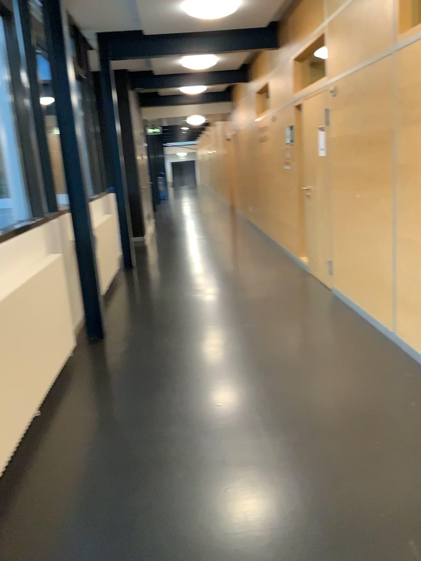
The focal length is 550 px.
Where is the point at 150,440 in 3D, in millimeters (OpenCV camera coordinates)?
(-319, 856, 2903)

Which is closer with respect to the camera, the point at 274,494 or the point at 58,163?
the point at 274,494

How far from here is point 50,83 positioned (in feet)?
14.5

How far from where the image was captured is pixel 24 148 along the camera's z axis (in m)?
4.22

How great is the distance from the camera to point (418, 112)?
130 inches

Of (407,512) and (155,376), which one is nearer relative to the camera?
(407,512)

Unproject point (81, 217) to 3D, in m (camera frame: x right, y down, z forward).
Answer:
(-1.10, -0.54, 4.66)

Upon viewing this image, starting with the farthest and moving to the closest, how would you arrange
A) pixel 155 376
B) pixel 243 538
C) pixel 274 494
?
1. pixel 155 376
2. pixel 274 494
3. pixel 243 538

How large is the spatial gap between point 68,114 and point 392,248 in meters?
2.77

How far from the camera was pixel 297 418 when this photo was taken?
304 cm

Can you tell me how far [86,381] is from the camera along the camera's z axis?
3.80m

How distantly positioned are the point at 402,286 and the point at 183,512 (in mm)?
2258

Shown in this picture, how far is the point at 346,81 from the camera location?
4597 mm

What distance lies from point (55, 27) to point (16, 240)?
1.93m

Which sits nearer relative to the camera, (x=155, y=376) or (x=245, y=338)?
(x=155, y=376)

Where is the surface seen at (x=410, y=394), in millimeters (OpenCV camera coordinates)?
(1177, 674, 3223)

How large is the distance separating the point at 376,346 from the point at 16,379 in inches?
102

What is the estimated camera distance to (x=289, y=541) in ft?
6.82

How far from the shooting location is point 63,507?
2383 millimetres

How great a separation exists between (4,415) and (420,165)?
2.73 meters

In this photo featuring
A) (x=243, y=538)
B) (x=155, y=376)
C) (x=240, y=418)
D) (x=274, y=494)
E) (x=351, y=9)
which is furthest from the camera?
(x=351, y=9)

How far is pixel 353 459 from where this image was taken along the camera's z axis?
2.60 m

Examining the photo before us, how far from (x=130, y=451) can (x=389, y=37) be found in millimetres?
3140
